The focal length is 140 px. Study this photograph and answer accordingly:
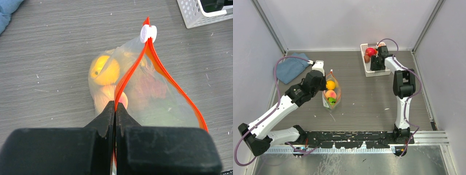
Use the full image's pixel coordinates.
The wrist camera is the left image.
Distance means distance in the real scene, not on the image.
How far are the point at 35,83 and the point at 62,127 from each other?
0.441ft

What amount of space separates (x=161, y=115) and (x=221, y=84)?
0.206 meters

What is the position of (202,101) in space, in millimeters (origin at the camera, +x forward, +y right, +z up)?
(408, 248, -38)

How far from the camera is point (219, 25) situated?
1.458 feet

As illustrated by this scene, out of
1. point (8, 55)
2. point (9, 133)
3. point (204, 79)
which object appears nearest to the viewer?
point (9, 133)

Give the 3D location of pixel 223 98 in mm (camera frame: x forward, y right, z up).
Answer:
(414, 312, -30)

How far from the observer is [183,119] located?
405 mm

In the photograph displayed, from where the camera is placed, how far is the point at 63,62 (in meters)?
0.387

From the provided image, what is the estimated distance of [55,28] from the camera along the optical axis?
1.303ft

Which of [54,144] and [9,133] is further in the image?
[9,133]

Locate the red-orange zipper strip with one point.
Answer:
[132, 67]

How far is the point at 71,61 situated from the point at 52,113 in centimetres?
14.8

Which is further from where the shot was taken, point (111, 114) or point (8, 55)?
point (8, 55)

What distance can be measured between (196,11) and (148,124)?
33.0 centimetres

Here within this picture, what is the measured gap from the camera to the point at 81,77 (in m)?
0.386

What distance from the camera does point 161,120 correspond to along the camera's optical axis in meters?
0.399

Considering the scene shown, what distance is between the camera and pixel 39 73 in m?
0.377

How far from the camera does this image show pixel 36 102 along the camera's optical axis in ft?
1.206

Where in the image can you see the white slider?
(148, 33)
